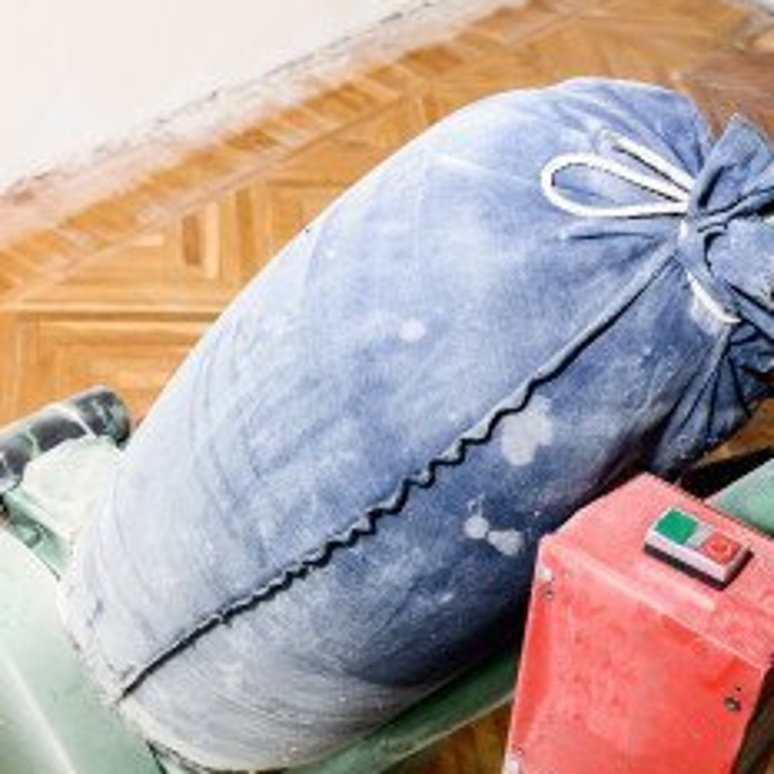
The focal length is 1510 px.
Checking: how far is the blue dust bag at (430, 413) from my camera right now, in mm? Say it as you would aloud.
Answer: Nine hundred sixty-four millimetres
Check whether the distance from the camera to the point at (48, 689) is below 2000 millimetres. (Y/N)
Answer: Y
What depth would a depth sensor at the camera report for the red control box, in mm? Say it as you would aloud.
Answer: Nine hundred ninety-two millimetres
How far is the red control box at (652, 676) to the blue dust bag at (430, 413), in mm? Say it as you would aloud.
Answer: Two hundred twenty-six millimetres
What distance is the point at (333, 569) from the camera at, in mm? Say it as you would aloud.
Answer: One thousand fifty-two millimetres
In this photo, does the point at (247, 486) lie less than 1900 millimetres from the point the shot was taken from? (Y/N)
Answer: Y
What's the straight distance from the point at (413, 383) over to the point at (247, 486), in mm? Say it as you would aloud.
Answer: One hundred sixty-five millimetres
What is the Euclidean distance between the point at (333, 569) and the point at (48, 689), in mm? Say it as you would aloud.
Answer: Four hundred forty-four millimetres
